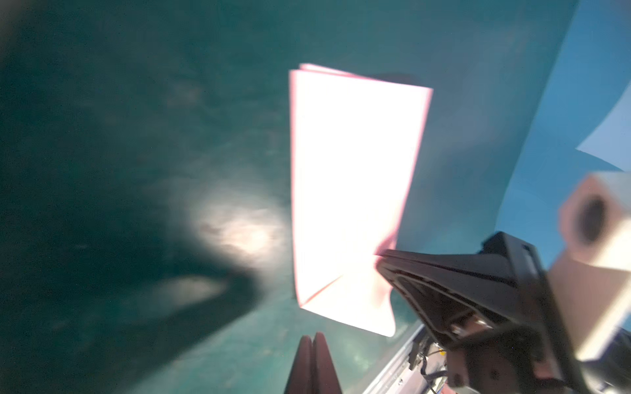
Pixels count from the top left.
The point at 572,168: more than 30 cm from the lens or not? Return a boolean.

True

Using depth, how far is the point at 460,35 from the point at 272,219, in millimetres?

Roughly 171 mm.

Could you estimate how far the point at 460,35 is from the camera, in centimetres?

Roughly 14.8 cm.

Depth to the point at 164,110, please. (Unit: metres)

Roughly 0.059 m.

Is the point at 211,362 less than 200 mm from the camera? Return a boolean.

True

